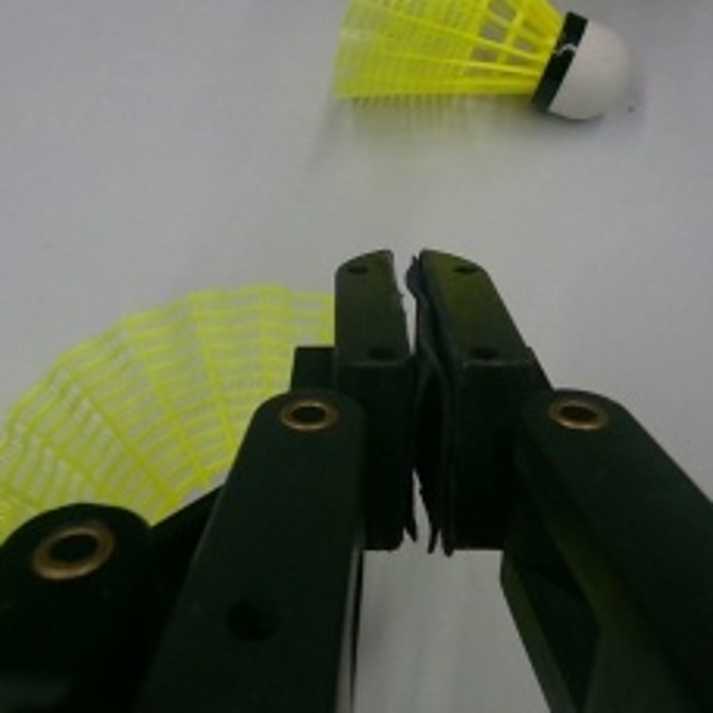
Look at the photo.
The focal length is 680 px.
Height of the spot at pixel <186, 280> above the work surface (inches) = 0.0
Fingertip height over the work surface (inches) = 2.9
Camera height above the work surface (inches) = 6.6
